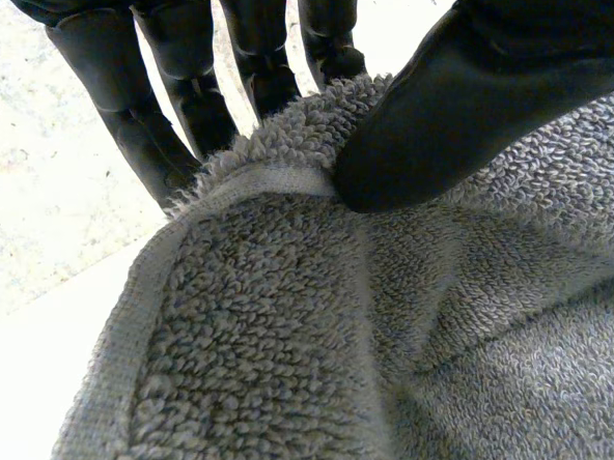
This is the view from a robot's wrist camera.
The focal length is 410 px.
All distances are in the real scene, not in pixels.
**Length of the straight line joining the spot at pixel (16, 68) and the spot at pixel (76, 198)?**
0.167 metres

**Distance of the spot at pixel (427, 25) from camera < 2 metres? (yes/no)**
Yes

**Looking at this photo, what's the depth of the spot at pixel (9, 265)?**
0.530 metres

